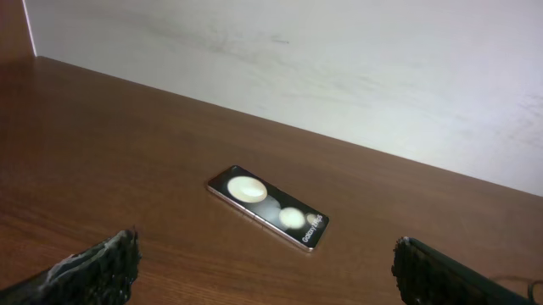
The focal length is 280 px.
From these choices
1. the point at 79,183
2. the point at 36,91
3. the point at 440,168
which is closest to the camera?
the point at 79,183

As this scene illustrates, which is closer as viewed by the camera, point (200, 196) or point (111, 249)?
point (111, 249)

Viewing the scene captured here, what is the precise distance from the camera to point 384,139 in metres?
0.622

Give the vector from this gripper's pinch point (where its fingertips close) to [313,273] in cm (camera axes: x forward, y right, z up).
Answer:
(20.9, 4.7, -9.9)

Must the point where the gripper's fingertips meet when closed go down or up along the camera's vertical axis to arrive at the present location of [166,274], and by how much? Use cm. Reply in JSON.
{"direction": "down", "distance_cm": 8.1}

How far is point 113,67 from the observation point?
1.951ft

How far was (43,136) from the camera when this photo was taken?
1.247ft

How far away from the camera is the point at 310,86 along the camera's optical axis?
58.0 centimetres

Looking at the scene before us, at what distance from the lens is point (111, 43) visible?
57.0 centimetres

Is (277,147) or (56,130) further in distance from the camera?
(277,147)

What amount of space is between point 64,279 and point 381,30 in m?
0.581

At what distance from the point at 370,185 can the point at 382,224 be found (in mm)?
101

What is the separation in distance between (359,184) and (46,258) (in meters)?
0.436

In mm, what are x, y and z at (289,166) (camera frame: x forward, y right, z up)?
(482, 30, -23)

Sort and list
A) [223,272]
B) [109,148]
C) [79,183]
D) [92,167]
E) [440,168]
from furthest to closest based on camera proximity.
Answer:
[440,168] > [109,148] > [92,167] > [79,183] > [223,272]

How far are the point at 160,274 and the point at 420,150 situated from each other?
59.2 centimetres

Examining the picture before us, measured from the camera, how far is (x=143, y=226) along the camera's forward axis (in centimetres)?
29.8

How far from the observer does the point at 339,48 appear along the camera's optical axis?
21.19 inches

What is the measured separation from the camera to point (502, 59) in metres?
0.521

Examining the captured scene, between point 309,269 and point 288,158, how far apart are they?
234mm

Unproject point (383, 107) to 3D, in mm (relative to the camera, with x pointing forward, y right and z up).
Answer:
(586, 238, 98)

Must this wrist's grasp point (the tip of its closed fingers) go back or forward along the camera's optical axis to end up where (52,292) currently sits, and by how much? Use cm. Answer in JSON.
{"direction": "back", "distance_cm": 3.5}

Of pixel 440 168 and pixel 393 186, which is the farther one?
pixel 440 168

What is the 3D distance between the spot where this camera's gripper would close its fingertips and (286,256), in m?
0.235

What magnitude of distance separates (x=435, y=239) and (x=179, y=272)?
1.202 ft

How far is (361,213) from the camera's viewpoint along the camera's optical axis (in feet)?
1.375

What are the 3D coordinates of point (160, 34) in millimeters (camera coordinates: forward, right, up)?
(553, -225, 241)
